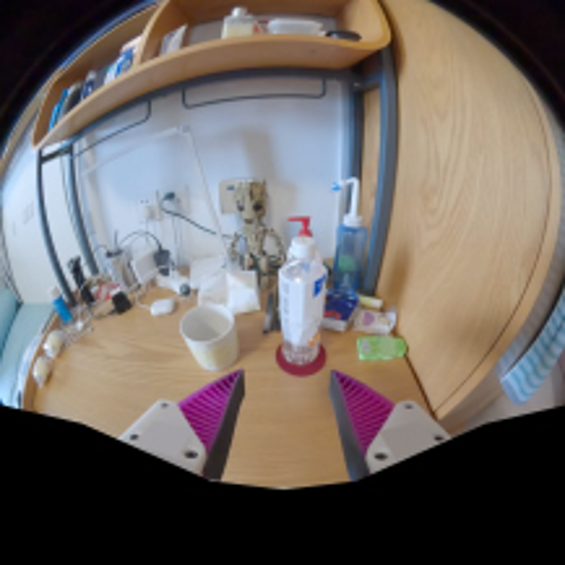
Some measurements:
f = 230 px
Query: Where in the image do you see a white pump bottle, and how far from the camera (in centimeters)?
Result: column 300, row 298, 28 cm
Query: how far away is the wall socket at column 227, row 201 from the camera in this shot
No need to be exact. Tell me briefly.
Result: Its depth is about 51 cm.
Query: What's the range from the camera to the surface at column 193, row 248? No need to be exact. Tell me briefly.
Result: Somewhere near 62 cm.
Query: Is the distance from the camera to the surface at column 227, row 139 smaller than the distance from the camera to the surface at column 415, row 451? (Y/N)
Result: N.
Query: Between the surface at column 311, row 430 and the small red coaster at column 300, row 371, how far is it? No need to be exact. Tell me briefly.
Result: Close to 11 cm.
